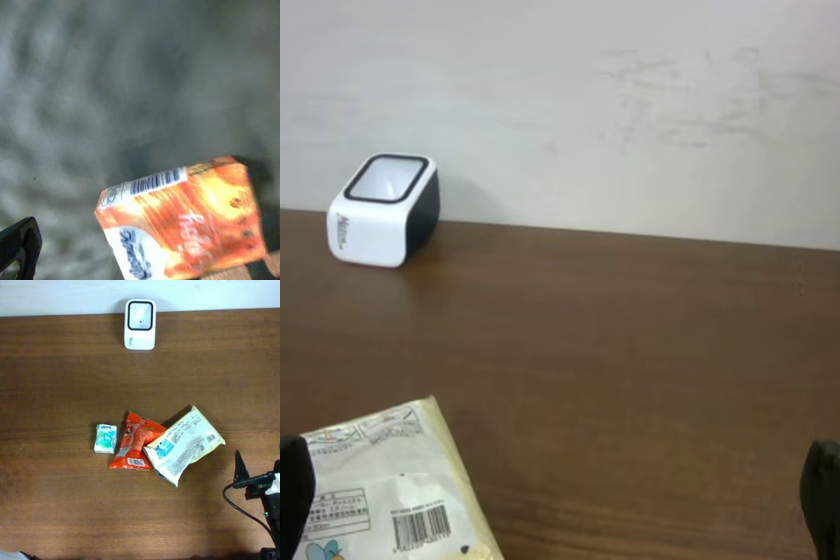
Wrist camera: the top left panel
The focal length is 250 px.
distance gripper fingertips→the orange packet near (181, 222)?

approx 0.7 in

